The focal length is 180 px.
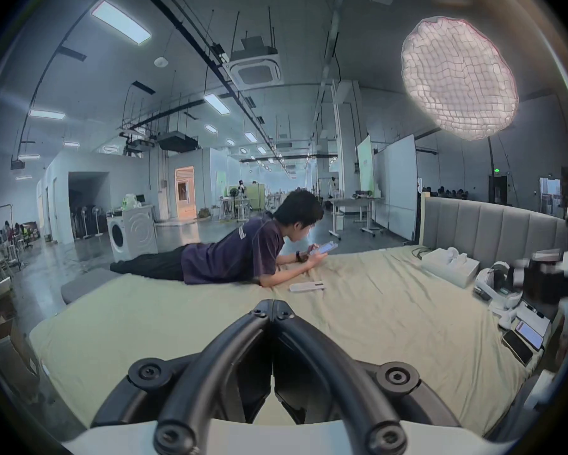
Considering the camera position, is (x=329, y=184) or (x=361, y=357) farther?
(x=329, y=184)

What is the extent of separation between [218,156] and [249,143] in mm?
1426

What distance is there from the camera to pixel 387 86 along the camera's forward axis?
4350mm

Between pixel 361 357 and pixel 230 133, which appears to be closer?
pixel 361 357

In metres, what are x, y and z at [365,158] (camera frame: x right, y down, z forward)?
(1.988, -1.664, 3.867)

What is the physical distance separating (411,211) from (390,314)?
2.714 meters

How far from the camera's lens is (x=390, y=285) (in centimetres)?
64.9

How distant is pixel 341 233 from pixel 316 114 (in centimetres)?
514.4

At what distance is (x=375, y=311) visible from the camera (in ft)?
1.670

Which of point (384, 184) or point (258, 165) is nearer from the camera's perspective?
point (384, 184)

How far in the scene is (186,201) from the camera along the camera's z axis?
688.7cm

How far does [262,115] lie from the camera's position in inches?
248.54

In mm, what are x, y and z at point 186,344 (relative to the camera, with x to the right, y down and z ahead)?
(-270, 330, 385)

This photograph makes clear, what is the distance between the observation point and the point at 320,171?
6588mm

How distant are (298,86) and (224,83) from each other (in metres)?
3.026

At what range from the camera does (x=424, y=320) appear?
1.321 feet

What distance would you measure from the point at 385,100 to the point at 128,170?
10134 millimetres

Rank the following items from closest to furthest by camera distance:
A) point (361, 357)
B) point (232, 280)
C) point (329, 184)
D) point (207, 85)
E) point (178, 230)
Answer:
1. point (361, 357)
2. point (232, 280)
3. point (207, 85)
4. point (178, 230)
5. point (329, 184)

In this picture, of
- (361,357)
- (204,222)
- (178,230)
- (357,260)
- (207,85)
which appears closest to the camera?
(361,357)

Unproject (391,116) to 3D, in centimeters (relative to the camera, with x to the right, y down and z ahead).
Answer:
(405.9, -412.4, 511.7)

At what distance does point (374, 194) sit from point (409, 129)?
455.4 centimetres

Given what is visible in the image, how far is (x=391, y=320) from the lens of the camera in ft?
1.483

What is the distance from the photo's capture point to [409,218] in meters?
2.534
